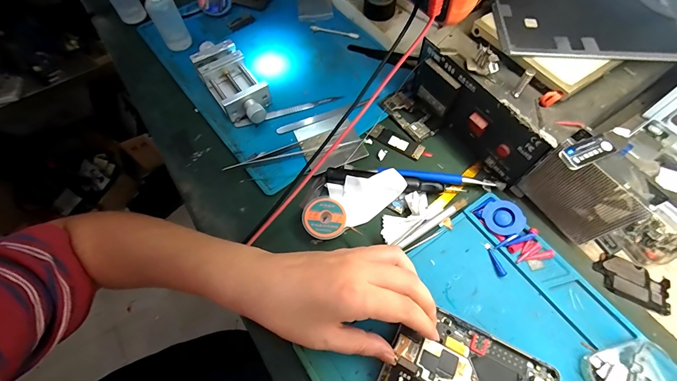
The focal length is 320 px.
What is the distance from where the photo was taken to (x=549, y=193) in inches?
12.11

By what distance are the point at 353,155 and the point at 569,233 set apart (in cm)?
22.8

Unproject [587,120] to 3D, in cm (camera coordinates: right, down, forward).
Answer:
(21.8, -6.2, 27.9)

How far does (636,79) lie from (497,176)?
0.478 ft

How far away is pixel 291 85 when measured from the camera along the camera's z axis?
0.397m

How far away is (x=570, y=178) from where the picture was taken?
0.279 meters

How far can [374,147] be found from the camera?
36.9cm

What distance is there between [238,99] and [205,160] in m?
0.080

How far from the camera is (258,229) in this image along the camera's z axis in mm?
308

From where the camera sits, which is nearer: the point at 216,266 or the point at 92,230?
the point at 216,266

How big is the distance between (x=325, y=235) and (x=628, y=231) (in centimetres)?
29.7

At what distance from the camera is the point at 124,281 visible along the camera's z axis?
0.310 metres

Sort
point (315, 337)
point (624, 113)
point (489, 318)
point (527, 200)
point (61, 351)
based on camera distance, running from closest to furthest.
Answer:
point (315, 337), point (489, 318), point (527, 200), point (624, 113), point (61, 351)

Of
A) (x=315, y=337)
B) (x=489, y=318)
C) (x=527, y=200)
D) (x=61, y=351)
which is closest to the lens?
(x=315, y=337)

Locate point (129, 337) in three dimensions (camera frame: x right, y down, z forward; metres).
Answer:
(-0.637, 0.447, 0.973)

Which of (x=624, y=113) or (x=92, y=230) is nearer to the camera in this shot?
(x=92, y=230)

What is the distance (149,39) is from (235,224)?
13.51 inches

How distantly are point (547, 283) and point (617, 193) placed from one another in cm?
9.8

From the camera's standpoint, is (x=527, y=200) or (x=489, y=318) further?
(x=527, y=200)

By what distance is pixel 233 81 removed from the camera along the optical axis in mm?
415

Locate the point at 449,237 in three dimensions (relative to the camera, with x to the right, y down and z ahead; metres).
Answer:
(0.110, 0.046, 0.318)

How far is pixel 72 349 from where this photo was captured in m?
0.914

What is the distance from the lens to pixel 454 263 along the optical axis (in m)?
0.306
